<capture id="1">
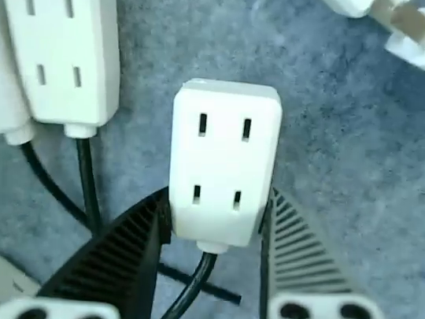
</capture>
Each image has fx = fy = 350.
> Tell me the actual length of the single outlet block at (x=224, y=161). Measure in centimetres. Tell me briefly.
The physical length of the single outlet block at (x=224, y=161) comes to roughly 6.0 cm.
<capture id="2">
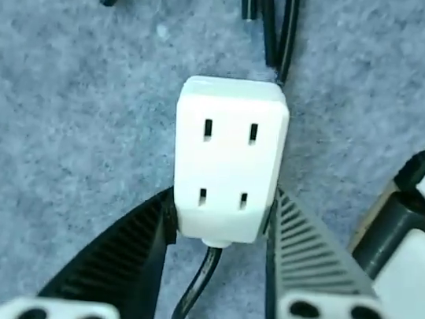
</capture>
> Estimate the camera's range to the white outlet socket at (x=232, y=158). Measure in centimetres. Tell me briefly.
From the viewpoint of this photo, the white outlet socket at (x=232, y=158) is 10.2 cm away.
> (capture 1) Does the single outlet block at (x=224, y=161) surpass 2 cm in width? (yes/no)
yes
